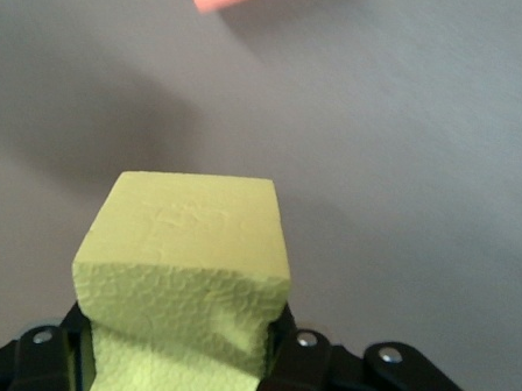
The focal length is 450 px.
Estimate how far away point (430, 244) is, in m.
0.26
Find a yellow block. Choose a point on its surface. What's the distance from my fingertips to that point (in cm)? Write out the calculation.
Where the fingertips would meet: pixel (186, 312), depth ≈ 16.4 cm
Yellow block: pixel (183, 282), depth ≈ 12.2 cm
Ahead = object depth - fingertip depth = 12.2 - 16.4 = -4.2 cm
Right of the fingertips ≈ 0.2 cm
Down from the fingertips ≈ -2.4 cm
Straight-line distance = sqrt(ahead^2 + right^2 + down^2) = sqrt((-4.2)^2 + 0.2^2 + (-2.4)^2) = 4.8 cm
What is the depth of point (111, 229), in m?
0.13
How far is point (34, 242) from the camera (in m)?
0.28
